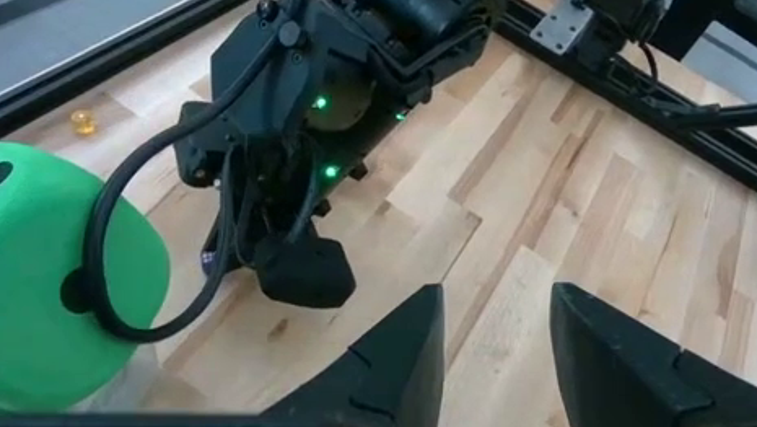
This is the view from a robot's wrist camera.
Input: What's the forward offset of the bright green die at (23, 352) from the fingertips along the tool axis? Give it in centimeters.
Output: Still 4.9 cm.
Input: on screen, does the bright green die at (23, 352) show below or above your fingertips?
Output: The bright green die at (23, 352) appears below the fingertips in the shot.
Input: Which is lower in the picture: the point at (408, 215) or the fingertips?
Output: In the picture, the fingertips appear lower than the point at (408, 215).
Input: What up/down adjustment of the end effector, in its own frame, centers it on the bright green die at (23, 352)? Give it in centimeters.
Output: It's 4.8 cm down in the gripper's frame.
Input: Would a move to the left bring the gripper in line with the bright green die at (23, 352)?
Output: yes
